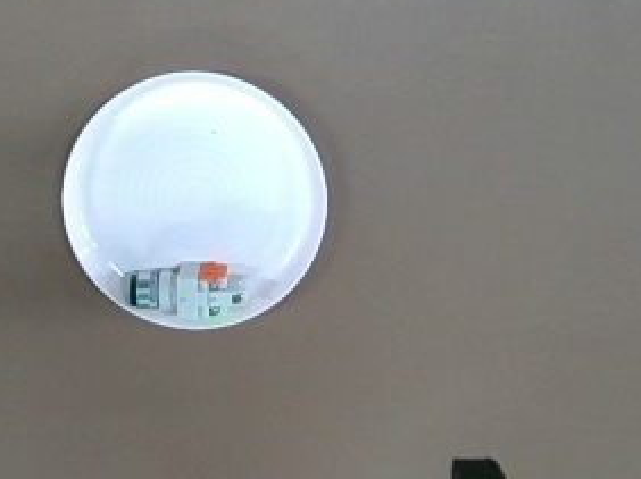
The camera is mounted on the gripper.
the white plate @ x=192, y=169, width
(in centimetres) 18.4 cm.
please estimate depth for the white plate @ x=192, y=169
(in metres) 0.619 m.
